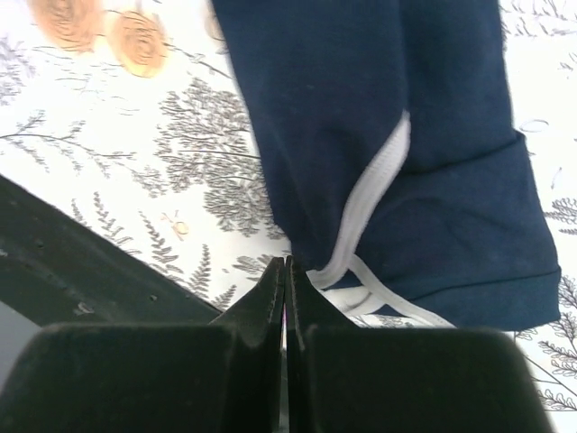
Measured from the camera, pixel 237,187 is 6.8 inches away.
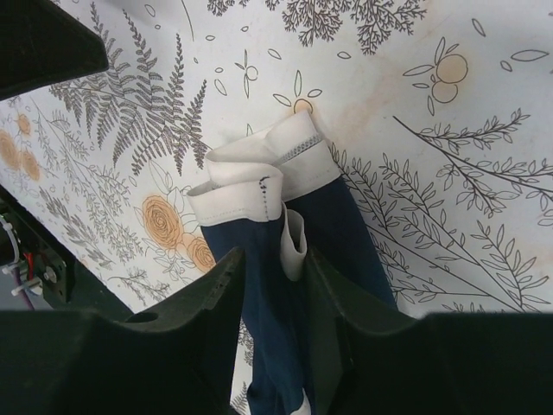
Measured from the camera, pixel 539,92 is 4.3 inches away.
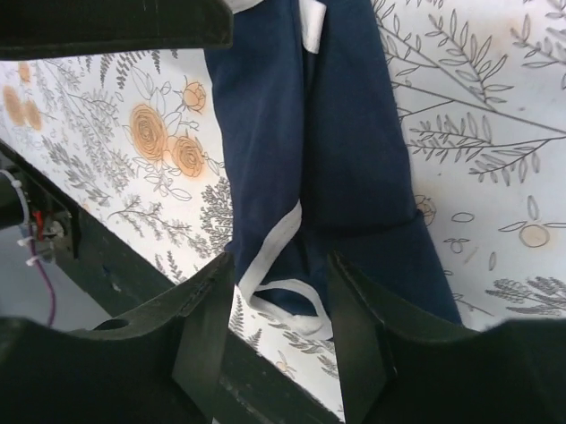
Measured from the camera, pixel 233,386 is 11.4 inches away.
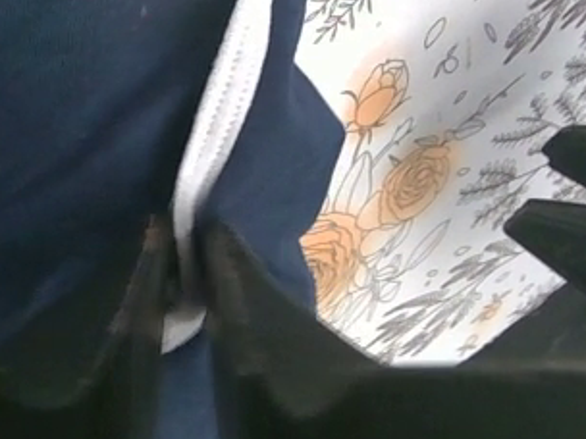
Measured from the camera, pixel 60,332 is 3.4 inches away.
